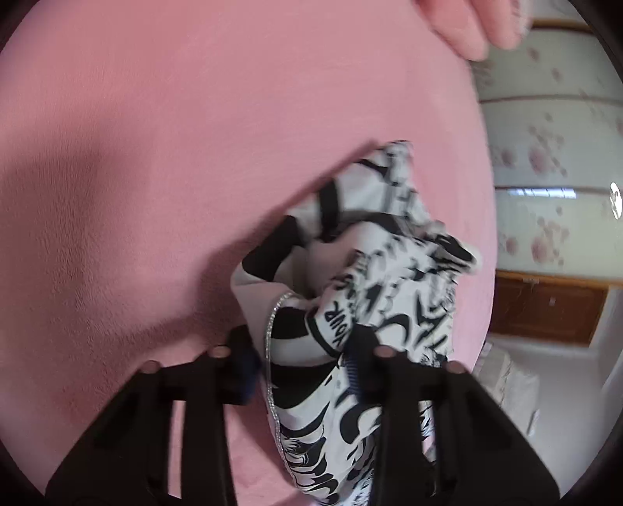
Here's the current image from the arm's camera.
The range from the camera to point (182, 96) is 99 mm.
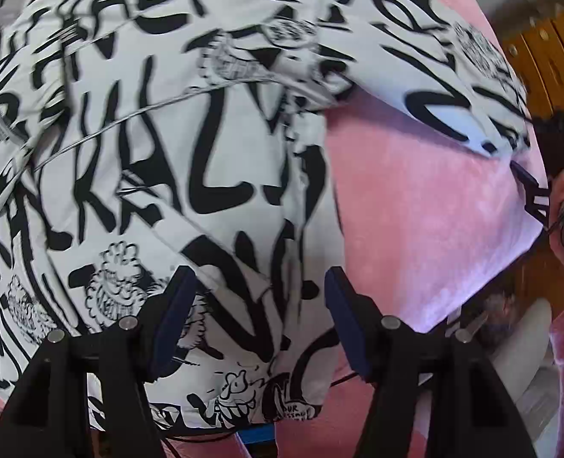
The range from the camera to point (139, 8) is 160 mm.
